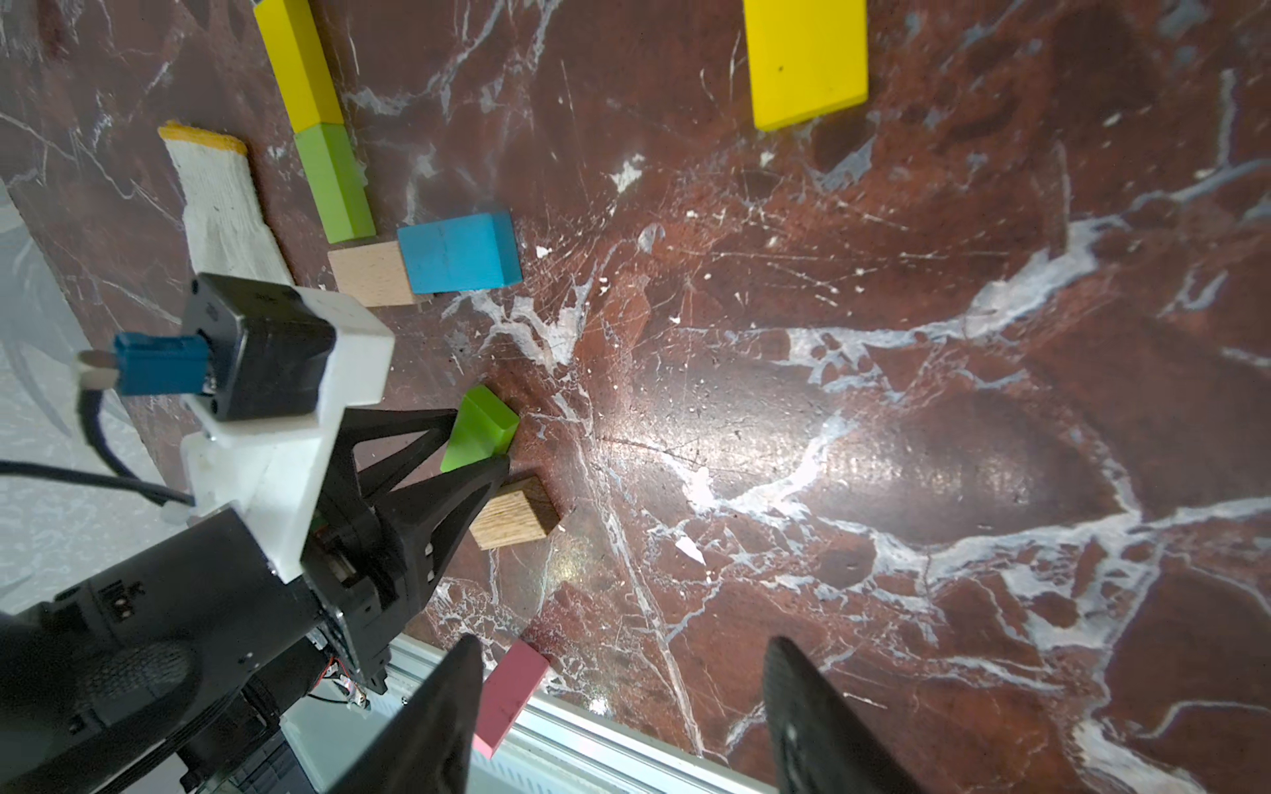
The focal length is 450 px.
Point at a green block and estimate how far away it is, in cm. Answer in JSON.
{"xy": [324, 147], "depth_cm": 22.0}
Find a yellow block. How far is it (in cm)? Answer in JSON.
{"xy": [805, 37], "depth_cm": 12.2}
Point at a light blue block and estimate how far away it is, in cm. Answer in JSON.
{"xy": [457, 255], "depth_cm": 20.4}
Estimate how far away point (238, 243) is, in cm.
28.7
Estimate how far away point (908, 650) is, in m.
0.189
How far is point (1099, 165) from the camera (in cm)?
11.6
